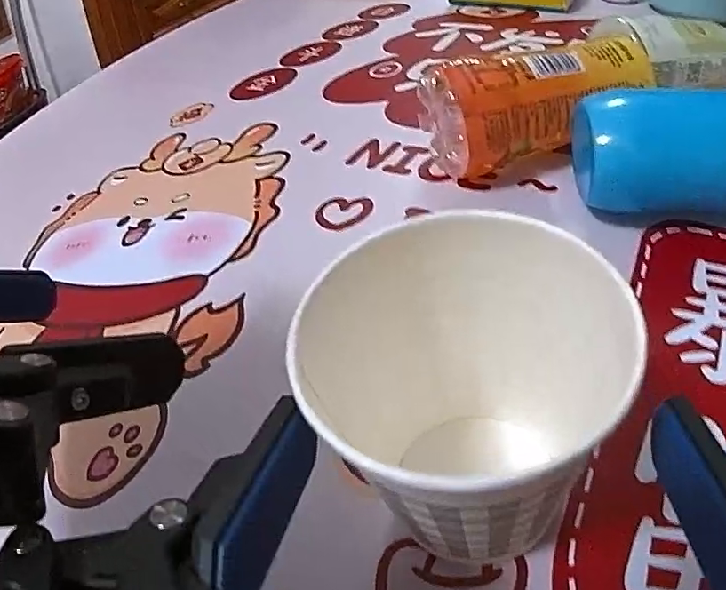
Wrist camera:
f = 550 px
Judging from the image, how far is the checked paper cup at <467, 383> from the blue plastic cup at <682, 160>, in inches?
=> roughly 5.9 inches
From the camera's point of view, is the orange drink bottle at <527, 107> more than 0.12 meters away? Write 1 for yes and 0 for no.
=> 1
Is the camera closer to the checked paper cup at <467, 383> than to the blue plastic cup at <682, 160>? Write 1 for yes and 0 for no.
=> 1
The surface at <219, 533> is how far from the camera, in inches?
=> roughly 3.2 inches
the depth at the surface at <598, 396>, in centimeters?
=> roughly 11.7 centimeters
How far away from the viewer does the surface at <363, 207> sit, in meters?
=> roughly 0.285 meters
